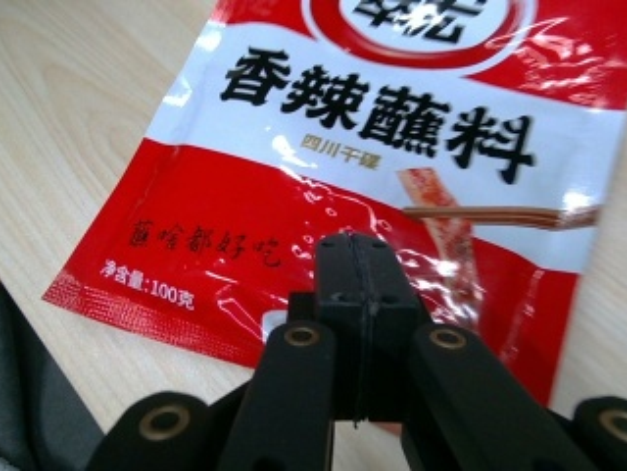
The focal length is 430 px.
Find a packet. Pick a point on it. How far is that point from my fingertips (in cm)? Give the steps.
Where the fingertips would meet: pixel (340, 260), depth: about 11.2 cm
Packet: pixel (410, 122), depth: about 14.3 cm
Ahead = object depth - fingertip depth = 14.3 - 11.2 = 3.1 cm
Right of the fingertips: about 2.6 cm
Down from the fingertips: about -4.4 cm
Straight-line distance = sqrt(ahead^2 + right^2 + down^2) = sqrt(3.1^2 + 2.6^2 + (-4.4)^2) = 6.0 cm
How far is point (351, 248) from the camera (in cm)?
9.3
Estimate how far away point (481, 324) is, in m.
0.120
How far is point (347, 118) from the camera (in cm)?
14.5
